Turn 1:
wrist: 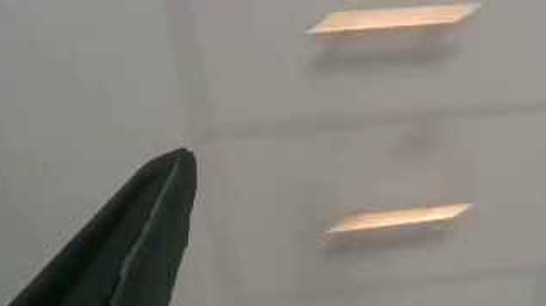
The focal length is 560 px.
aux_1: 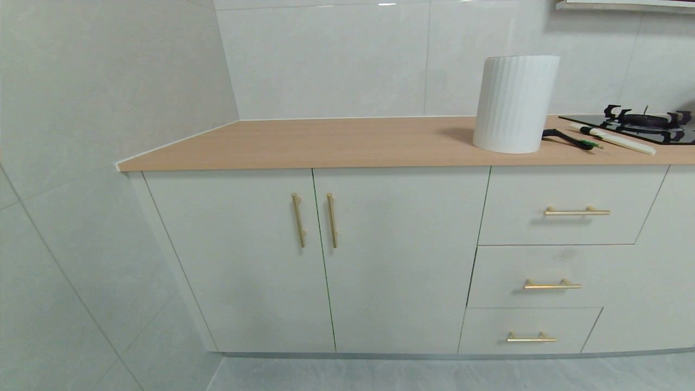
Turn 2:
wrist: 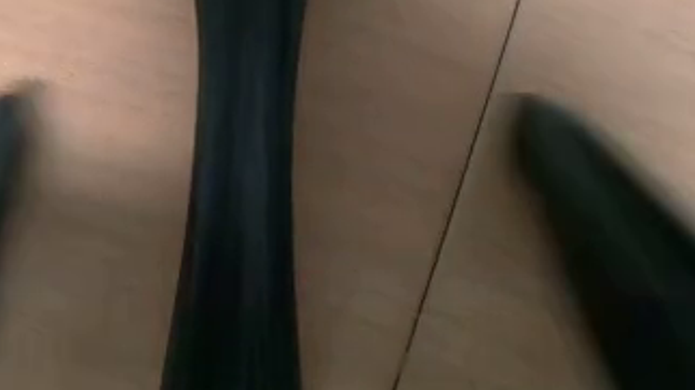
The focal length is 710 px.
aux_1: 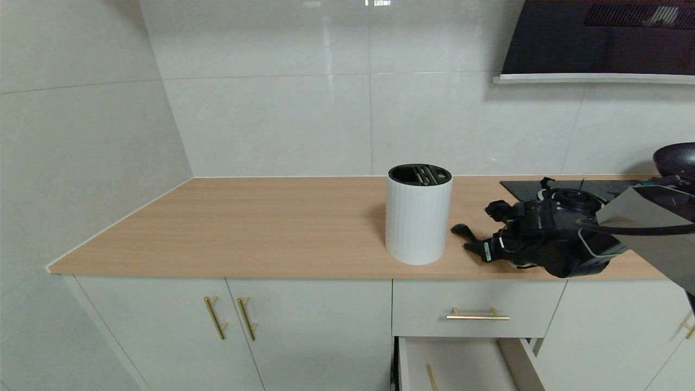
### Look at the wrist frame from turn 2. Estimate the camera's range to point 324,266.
about 13.3 cm

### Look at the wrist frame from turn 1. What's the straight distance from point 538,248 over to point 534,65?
about 24.1 cm

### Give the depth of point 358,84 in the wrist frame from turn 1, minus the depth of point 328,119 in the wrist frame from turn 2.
43.6 cm

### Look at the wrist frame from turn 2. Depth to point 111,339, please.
about 12.4 cm

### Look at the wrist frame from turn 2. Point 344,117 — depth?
about 13.8 cm

